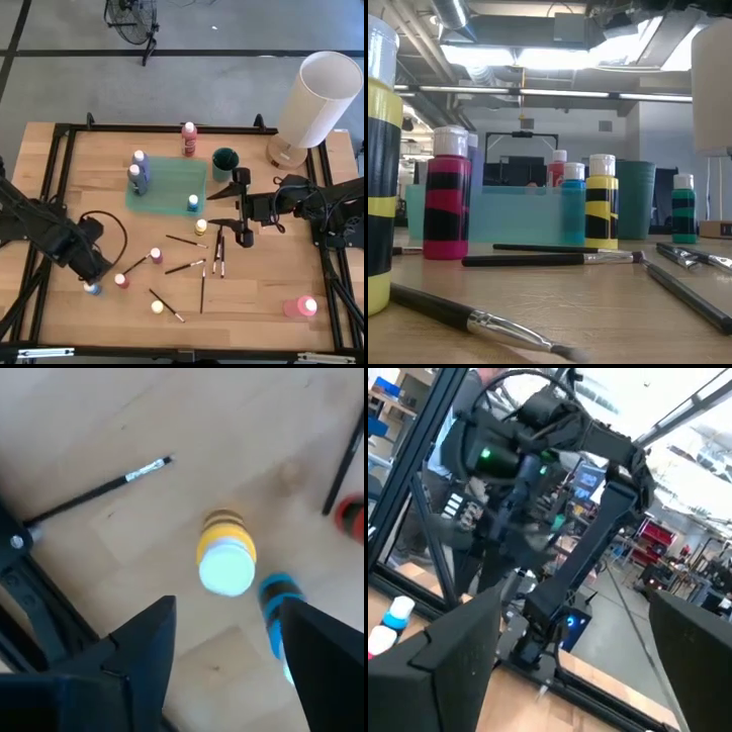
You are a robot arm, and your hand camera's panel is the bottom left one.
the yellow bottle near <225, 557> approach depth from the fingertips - 0.05m
